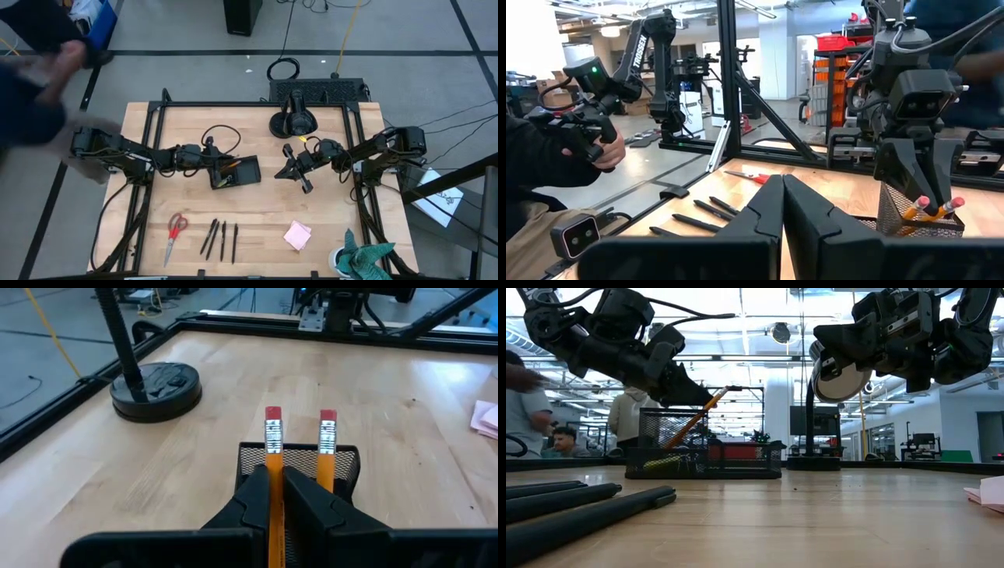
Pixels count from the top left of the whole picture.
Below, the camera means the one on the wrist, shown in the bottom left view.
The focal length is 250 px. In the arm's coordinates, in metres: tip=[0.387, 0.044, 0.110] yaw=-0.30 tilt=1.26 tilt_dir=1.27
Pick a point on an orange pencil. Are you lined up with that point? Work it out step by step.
Orange pencil: at (273, 460)
Where the gripper would land if lowered straight down: (274, 474)
Error right in the picture: about -0.001 m
Error up in the picture: about 0.004 m
Picture right, in the arm's axes = (cos(yaw), sin(yaw)) = (cos(-0.30), sin(-0.30)) = (0.955, -0.296)
Picture up, in the arm's axes = (-sin(yaw), cos(yaw)) = (0.296, 0.955)
Move = error right * picture right + error up * picture up = -0.001 * (0.955, -0.296) + 0.004 * (0.296, 0.955) = (0.000, 0.004) m
Target = tip + move = (0.387, 0.044) + (0.000, 0.004) = (0.387, 0.048) m
Length of the move = sqrt(0.000^2 + 0.004^2) = 0.004 m
Lined up (within 0.02 m)? 0.004 < 0.02, so yes
